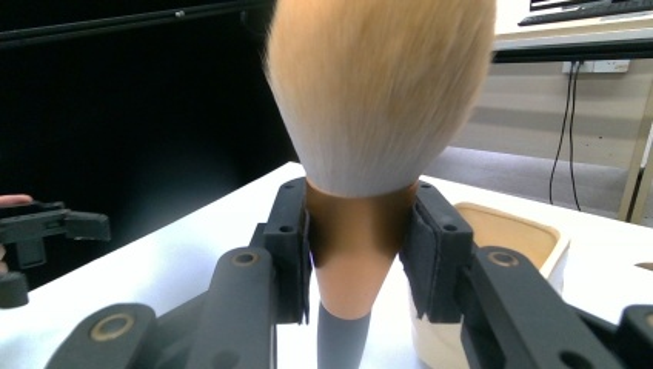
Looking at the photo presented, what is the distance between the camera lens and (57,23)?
970 millimetres

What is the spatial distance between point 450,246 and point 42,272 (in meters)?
1.351

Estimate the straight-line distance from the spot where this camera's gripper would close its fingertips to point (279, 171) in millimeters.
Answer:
542

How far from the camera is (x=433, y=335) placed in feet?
0.742

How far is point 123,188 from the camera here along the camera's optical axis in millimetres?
1157

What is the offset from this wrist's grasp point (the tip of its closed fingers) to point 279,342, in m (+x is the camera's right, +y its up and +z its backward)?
(-0.051, -0.136, -0.188)

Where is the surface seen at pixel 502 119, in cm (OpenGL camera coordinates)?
(73.7, 27.0, -138.8)

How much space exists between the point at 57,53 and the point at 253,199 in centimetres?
88.5

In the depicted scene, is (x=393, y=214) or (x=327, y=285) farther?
(x=327, y=285)

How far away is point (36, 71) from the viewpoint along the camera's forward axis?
951 millimetres

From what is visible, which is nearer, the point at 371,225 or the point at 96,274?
the point at 371,225

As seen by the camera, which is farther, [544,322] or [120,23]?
[120,23]

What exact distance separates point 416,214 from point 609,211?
1626mm

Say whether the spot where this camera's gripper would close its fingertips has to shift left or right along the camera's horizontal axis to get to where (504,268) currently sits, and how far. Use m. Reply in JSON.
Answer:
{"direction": "right", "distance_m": 0.026}

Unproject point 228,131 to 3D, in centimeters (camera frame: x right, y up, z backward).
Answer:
(-39.4, 21.2, -135.6)

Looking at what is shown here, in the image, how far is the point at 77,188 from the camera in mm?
1077

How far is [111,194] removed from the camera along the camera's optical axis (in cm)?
113.9

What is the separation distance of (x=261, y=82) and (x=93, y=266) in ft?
3.601

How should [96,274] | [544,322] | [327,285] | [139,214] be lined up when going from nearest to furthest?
[544,322] < [327,285] < [96,274] < [139,214]

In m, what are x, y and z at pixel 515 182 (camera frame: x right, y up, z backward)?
(0.837, 0.007, -1.475)

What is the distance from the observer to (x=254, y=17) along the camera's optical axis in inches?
55.69

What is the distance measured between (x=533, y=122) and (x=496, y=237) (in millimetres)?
1301

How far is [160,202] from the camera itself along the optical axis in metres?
1.243

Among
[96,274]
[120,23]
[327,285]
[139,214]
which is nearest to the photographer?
[327,285]

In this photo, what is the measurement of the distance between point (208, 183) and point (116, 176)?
0.320m

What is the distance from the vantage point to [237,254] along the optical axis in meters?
0.070

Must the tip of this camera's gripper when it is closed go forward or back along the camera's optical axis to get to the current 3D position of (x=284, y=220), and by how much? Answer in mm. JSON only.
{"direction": "back", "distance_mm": 32}
